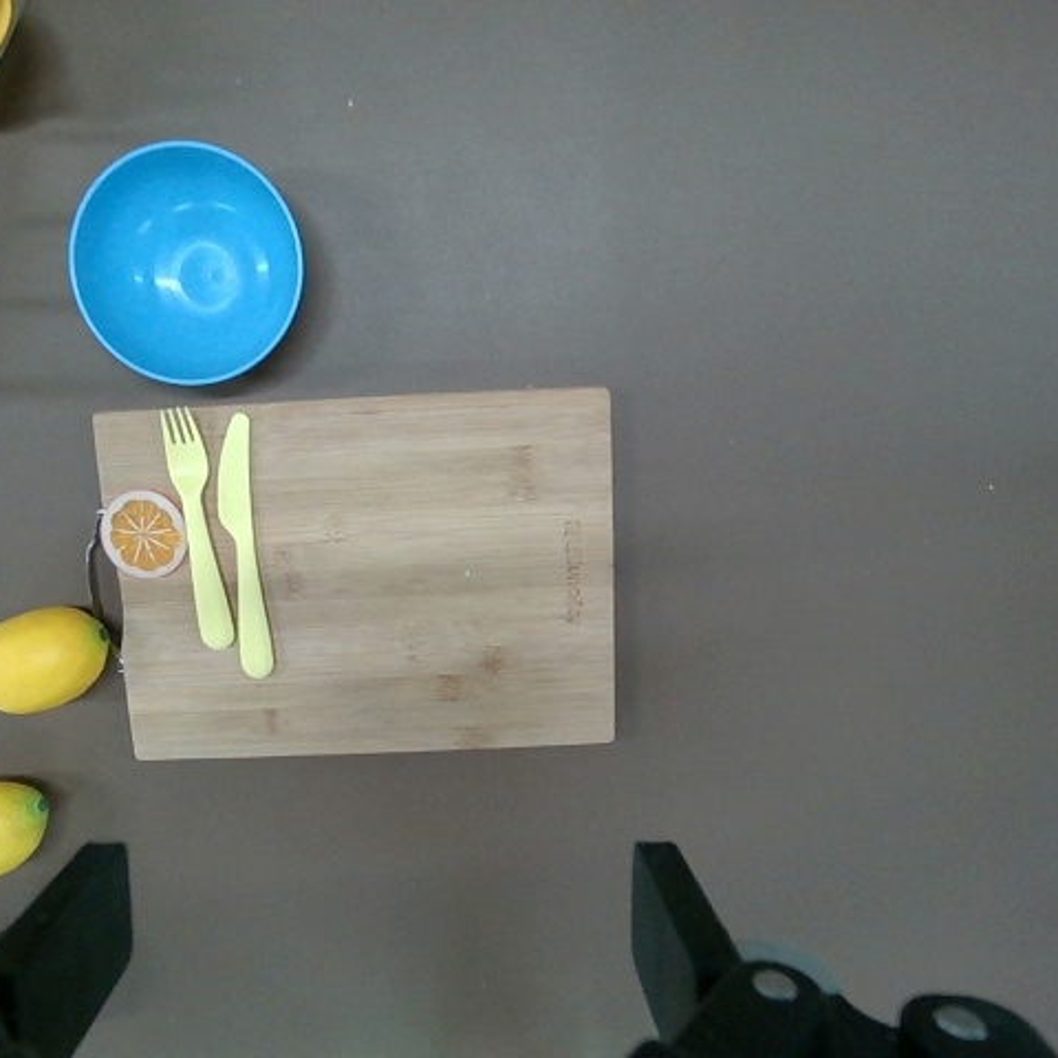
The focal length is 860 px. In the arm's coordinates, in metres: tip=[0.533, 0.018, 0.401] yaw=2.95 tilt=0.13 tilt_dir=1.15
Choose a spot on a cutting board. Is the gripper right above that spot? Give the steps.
Cutting board: at (437, 527)
Spot straight below the gripper: (439, 503)
Error right in the picture ≈ -0.001 m
Error up in the picture ≈ -0.015 m
Picture right, in the arm's axes = (cos(yaw), sin(yaw)) = (cos(2.95), sin(2.95)) = (-0.982, 0.190)
Picture up, in the arm's axes = (-sin(yaw), cos(yaw)) = (-0.190, -0.982)
Move = error right * picture right + error up * picture up = -0.001 * (-0.982, 0.190) + (-0.015) * (-0.190, -0.982) = (0.004, 0.015) m
New position = tip + move = (0.533, 0.018) + (0.004, 0.015) = (0.537, 0.033) m
Distance to move = sqrt(0.004^2 + 0.015^2) = 0.016 m
Lined up (within 0.02 m)? 0.016 < 0.02, so yes
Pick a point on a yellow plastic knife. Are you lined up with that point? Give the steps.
Yellow plastic knife: at (236, 490)
Spot straight below the gripper: (439, 503)
Error right in the picture ≈ -0.129 m
Error up in the picture ≈ 0.012 m
Picture right, in the arm's axes = (cos(yaw), sin(yaw)) = (cos(2.95), sin(2.95)) = (-0.982, 0.190)
Picture up, in the arm's axes = (-sin(yaw), cos(yaw)) = (-0.190, -0.982)
Move = error right * picture right + error up * picture up = -0.129 * (-0.982, 0.190) + 0.012 * (-0.190, -0.982) = (0.124, -0.036) m
New position = tip + move = (0.533, 0.018) + (0.124, -0.036) = (0.657, -0.018) m
Distance to move = sqrt(0.124^2 + (-0.036)^2) = 0.129 m
Lined up (within 0.02 m)? 0.129 >= 0.02, so no
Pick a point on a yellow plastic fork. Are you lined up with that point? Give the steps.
Yellow plastic fork: at (188, 461)
Spot straight below the gripper: (439, 503)
Error right in the picture ≈ -0.159 m
Error up in the picture ≈ 0.030 m
Picture right, in the arm's axes = (cos(yaw), sin(yaw)) = (cos(2.95), sin(2.95)) = (-0.982, 0.190)
Picture up, in the arm's axes = (-sin(yaw), cos(yaw)) = (-0.190, -0.982)
Move = error right * picture right + error up * picture up = -0.159 * (-0.982, 0.190) + 0.030 * (-0.190, -0.982) = (0.150, -0.060) m
New position = tip + move = (0.533, 0.018) + (0.150, -0.060) = (0.683, -0.042) m
Distance to move = sqrt(0.150^2 + (-0.060)^2) = 0.162 m
Lined up (within 0.02 m)? 0.162 >= 0.02, so no
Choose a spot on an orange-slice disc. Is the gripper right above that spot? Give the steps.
Orange-slice disc: at (144, 527)
Spot straight below the gripper: (439, 503)
Error right in the picture ≈ -0.191 m
Error up in the picture ≈ -0.013 m
Picture right, in the arm's axes = (cos(yaw), sin(yaw)) = (cos(2.95), sin(2.95)) = (-0.982, 0.190)
Picture up, in the arm's axes = (-sin(yaw), cos(yaw)) = (-0.190, -0.982)
Move = error right * picture right + error up * picture up = -0.191 * (-0.982, 0.190) + (-0.013) * (-0.190, -0.982) = (0.190, -0.024) m
New position = tip + move = (0.533, 0.018) + (0.190, -0.024) = (0.723, -0.006) m
Distance to move = sqrt(0.190^2 + (-0.024)^2) = 0.192 m
Lined up (within 0.02 m)? 0.192 >= 0.02, so no
